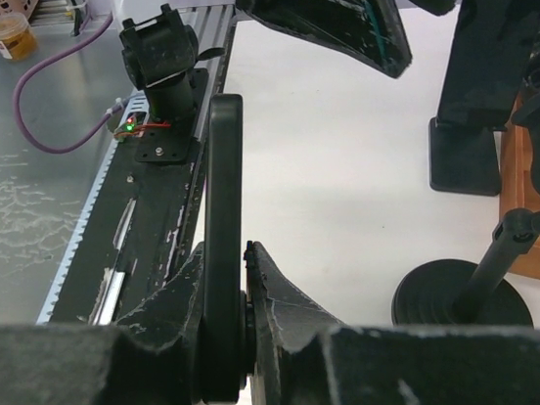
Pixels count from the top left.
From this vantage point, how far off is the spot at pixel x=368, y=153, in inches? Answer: The depth is 20.6 inches.
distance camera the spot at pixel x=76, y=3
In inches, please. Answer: I'd estimate 30.9 inches.
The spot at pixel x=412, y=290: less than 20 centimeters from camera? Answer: No.
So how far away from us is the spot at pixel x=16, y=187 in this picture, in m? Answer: The depth is 0.532 meters.
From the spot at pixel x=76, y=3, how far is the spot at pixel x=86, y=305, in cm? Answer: approx 64.0 centimeters
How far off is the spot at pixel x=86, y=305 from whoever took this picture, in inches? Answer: Looks like 16.5 inches.
